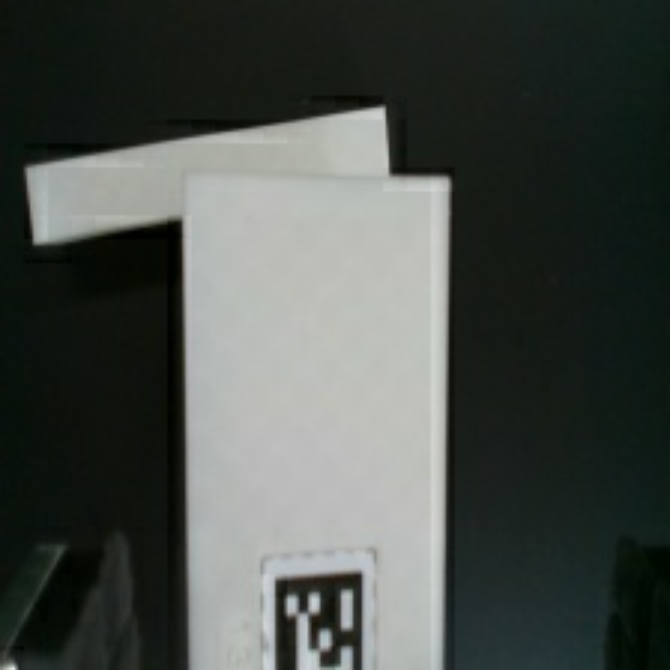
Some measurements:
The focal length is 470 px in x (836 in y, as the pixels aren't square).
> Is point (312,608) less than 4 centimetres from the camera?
nope
